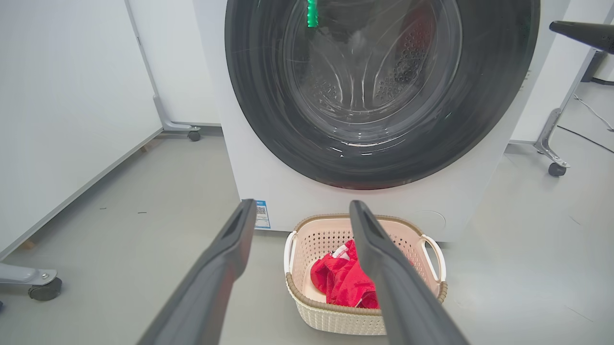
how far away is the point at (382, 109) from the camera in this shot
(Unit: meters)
~0.474 m

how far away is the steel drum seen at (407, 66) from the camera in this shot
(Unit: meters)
~0.425 m

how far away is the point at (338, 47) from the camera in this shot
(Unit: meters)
~0.432 m

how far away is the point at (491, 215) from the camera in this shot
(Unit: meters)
~0.737 m

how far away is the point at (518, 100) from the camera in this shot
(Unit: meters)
~0.390 m

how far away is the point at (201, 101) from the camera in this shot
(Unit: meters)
~1.178 m

